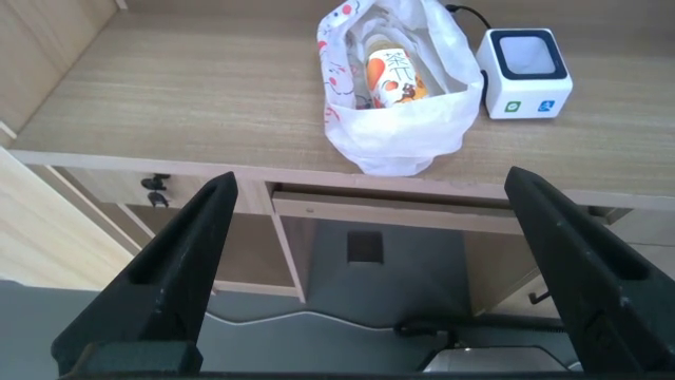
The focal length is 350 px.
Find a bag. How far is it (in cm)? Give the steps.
Pixel: (392, 138)
Edges: (325, 88), (481, 88)
Size in the image = 481 − 325 = 156 px
True size ≈ 17.3 cm
Depth = focal length × true size / size in the image = 350 × 17.3 / 156 = 38.8 cm
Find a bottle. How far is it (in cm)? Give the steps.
Pixel: (397, 88)
Edges: (366, 76), (411, 61)
Size in the image = √((411 − 366)² + (76 − 61)²) = 47 px
True size ≈ 5.9 cm
Depth = focal length × true size / size in the image = 350 × 5.9 / 47 = 43.9 cm
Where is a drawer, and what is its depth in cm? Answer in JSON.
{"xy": [113, 185], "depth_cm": 50.8}
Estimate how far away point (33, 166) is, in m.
0.480
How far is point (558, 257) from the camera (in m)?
0.098
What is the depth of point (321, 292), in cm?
105.3
